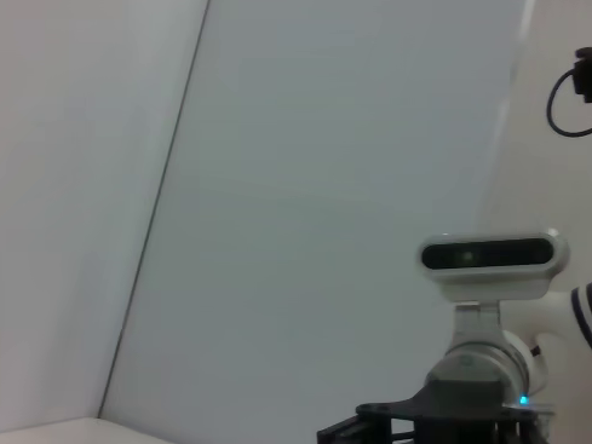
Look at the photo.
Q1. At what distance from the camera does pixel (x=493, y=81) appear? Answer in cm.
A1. 88.4

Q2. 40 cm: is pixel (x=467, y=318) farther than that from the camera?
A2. yep

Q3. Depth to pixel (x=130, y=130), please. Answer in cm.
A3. 86.2

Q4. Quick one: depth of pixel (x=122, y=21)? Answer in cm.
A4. 80.3

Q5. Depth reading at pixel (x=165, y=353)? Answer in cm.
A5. 92.1

